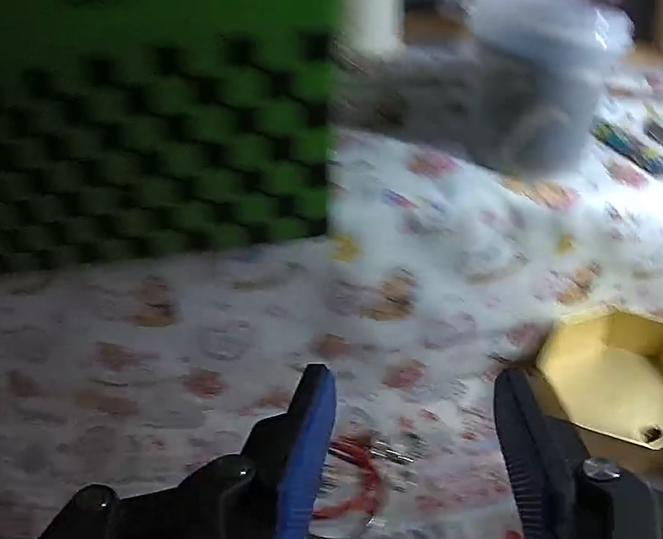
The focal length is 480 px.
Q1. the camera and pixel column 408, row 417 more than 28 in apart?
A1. no

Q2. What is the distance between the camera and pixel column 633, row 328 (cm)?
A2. 30.4

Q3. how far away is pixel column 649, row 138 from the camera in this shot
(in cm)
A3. 31.1

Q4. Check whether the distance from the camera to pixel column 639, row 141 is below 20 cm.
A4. no

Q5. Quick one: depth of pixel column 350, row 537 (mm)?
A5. 232

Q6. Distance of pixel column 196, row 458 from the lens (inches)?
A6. 10.6

